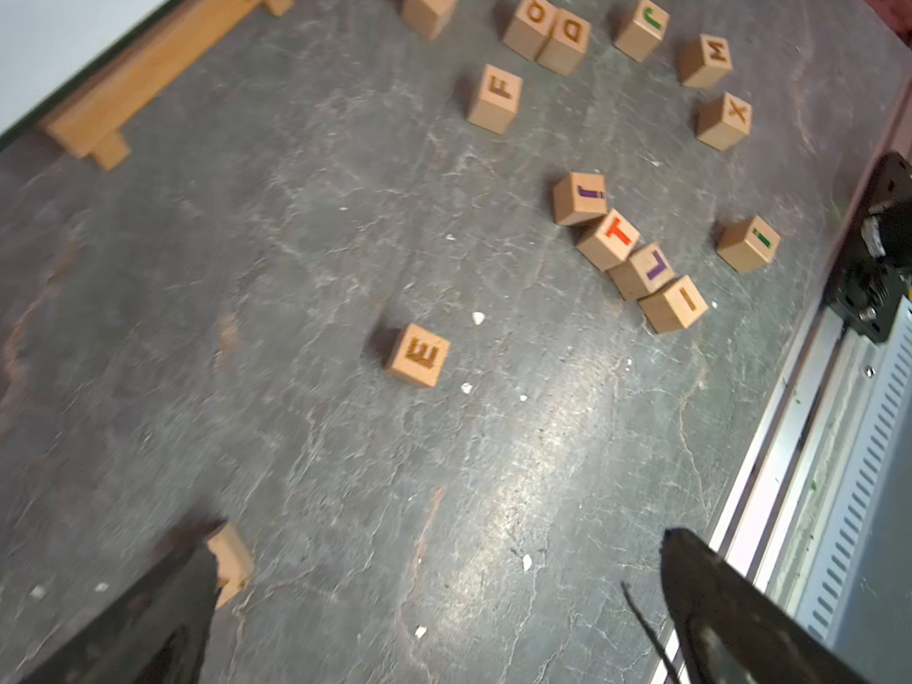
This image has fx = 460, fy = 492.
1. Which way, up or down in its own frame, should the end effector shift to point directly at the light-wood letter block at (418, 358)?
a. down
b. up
a. down
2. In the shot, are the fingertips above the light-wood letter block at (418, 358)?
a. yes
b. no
b. no
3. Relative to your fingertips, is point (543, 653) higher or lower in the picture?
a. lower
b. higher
a. lower
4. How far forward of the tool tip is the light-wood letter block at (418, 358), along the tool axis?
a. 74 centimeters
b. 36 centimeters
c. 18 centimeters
c. 18 centimeters
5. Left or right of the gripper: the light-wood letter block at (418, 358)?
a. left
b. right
a. left
